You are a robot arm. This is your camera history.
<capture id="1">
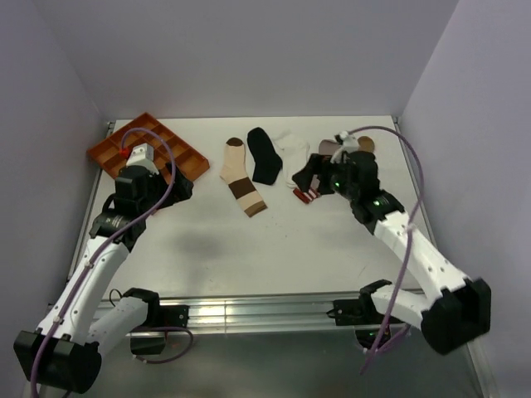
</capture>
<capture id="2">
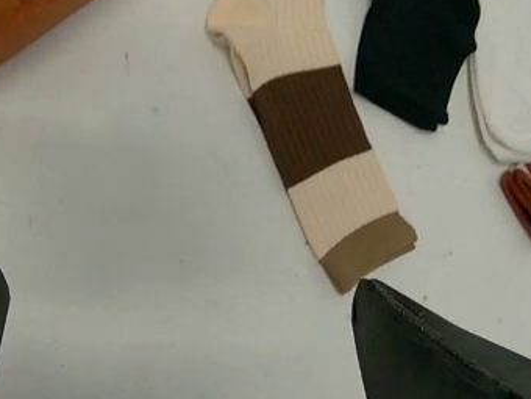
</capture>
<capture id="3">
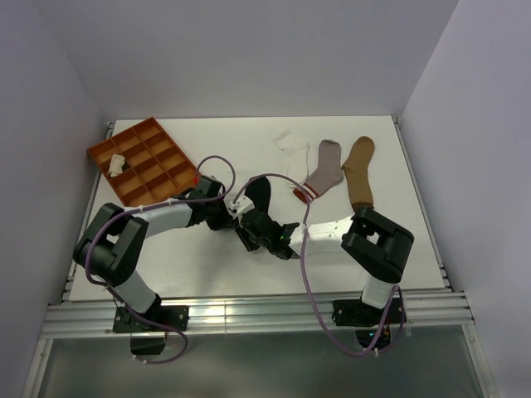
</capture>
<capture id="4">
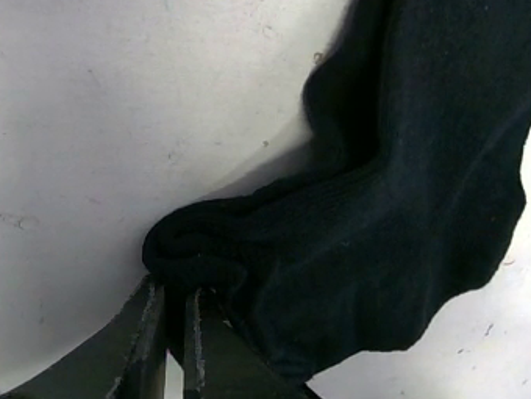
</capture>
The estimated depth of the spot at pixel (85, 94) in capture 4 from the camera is 11.6 centimetres.
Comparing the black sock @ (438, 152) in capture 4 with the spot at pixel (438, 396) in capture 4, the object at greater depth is the spot at pixel (438, 396) in capture 4.
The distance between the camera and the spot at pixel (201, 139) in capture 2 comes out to 38.1 centimetres.
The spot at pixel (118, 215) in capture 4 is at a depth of 13.4 centimetres.
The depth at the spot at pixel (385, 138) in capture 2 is 45.0 centimetres.
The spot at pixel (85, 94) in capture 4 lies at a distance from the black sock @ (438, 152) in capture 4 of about 10.1 centimetres.
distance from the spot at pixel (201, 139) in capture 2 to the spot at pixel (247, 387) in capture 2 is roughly 15.5 centimetres
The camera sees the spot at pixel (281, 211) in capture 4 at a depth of 15.1 centimetres.
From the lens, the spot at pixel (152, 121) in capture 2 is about 36.7 centimetres away.
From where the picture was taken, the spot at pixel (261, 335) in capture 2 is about 38.1 centimetres away.
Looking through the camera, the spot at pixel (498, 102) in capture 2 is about 49.6 centimetres away.
